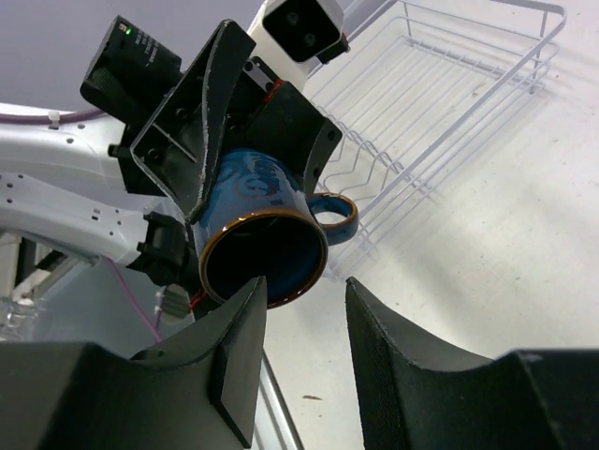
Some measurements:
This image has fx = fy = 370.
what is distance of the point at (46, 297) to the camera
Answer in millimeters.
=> It's 864 millimeters away.
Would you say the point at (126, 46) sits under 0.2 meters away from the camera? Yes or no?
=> No
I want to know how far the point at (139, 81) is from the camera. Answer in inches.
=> Roughly 10.7 inches from the viewpoint.
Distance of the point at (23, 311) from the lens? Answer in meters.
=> The depth is 0.795 meters.
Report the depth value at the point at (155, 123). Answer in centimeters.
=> Roughly 20.8 centimeters from the viewpoint.
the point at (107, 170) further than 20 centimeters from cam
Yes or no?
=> Yes
